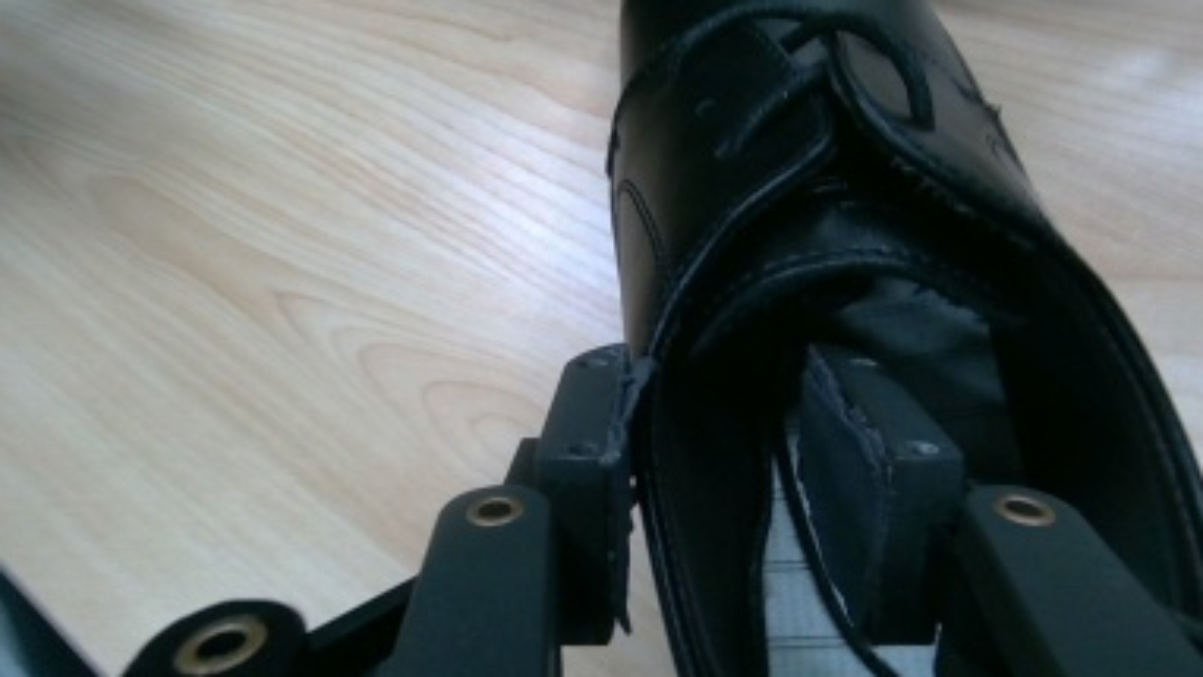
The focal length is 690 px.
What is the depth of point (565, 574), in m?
0.077
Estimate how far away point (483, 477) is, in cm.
20.6
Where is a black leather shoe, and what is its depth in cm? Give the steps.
Location: (842, 247)
Endpoints: (648, 376), (1089, 273)
Span in pixels = √((1089 − 648)² + (376 − 273)²) = 453 px
Actual span ≈ 5.9 cm
Distance from the camera = focal length × actual span / span in pixels = 690 × 5.9 / 453 = 9.0 cm
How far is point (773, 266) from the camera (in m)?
0.093
